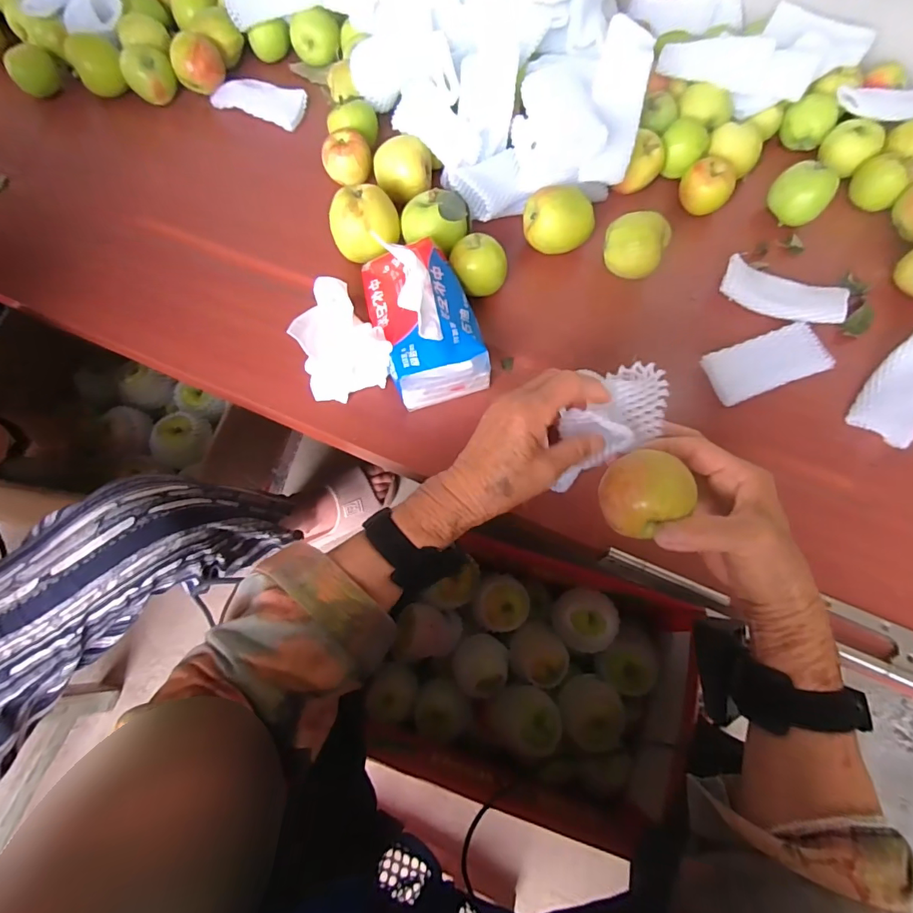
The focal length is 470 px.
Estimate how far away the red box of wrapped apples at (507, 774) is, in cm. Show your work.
Edge pixels: (368, 718), (648, 825)
True span ≈ 38.5 cm
Span in pixels = √((648 − 368)² + (825 − 718)²) = 300 px
Depth = focal length × true span ÷ span in pixels = 470 × 38.5 ÷ 300 = 60.3 cm
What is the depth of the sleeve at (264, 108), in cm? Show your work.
Edge pixels: (220, 86), (305, 113)
True span ≈ 11.9 cm
Span in pixels = √((305 − 220)² + (113 − 86)²) = 89 px
Depth = focal length × true span ÷ span in pixels = 470 × 11.9 ÷ 89 = 62.8 cm
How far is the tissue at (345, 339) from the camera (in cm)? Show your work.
Edge pixels: (316, 278), (362, 390)
True span ≈ 11.9 cm
Span in pixels = √((362 − 316)² + (390 − 278)²) = 121 px
Depth = focal length × true span ÷ span in pixels = 470 × 11.9 ÷ 121 = 46.2 cm
